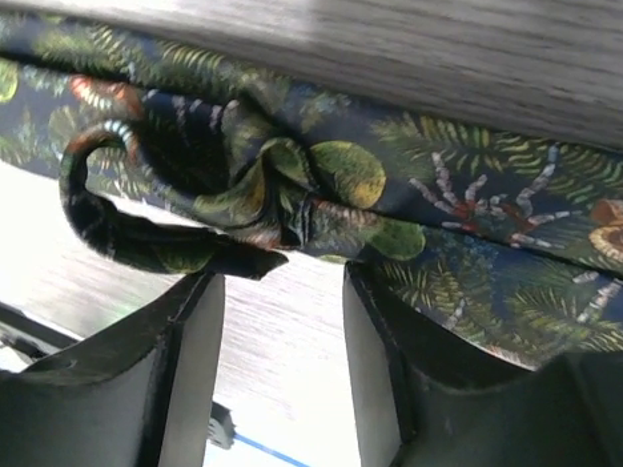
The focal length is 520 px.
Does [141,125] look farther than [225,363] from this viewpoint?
No

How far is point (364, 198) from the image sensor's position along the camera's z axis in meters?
0.12

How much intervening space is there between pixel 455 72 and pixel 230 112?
46mm

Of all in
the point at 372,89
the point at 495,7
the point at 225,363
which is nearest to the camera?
the point at 495,7

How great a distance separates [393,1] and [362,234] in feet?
0.17

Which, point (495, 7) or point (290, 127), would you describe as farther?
point (290, 127)

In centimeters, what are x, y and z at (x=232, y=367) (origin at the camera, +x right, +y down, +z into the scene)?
(-4.1, 6.8, 26.7)

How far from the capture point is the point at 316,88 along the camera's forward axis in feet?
0.34

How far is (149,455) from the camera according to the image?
0.07 m

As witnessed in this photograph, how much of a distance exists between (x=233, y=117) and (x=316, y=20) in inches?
1.04

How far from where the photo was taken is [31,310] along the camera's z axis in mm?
341

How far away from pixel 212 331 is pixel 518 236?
0.07m

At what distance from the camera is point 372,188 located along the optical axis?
0.369 ft

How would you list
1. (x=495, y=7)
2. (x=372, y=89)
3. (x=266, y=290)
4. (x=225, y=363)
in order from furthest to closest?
(x=225, y=363)
(x=266, y=290)
(x=372, y=89)
(x=495, y=7)

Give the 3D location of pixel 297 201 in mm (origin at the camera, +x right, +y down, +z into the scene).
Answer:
(-3, -7, 121)

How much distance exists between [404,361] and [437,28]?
5.6 centimetres

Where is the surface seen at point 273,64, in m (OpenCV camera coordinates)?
(-0.008, -0.036, 0.109)

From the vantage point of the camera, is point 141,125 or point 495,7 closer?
point 495,7

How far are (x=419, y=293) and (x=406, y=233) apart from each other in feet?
0.07

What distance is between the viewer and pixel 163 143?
12.2 centimetres

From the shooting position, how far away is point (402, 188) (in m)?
0.11

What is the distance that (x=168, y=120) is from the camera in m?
0.12

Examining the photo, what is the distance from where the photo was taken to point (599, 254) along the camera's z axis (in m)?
0.10
